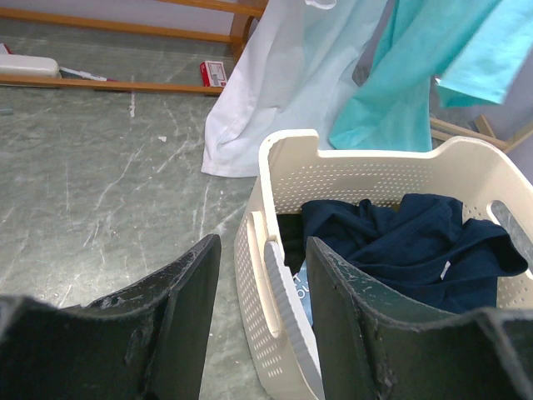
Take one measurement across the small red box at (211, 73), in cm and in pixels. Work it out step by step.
Real size ~ 4.5 cm
Opposite edges: (201, 73), (225, 73)
Apparent size = 225 - 201 = 24 px
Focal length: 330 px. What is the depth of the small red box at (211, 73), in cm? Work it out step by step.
Distance from the camera = focal length * real size / apparent size = 330 * 4.5 / 24 = 61.9 cm
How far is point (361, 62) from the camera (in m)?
0.846
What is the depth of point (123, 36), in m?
0.634
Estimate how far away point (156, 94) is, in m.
0.580
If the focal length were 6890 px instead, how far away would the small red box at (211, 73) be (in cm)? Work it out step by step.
Distance from the camera = focal length * real size / apparent size = 6890 * 4.5 / 24 = 1291.9 cm
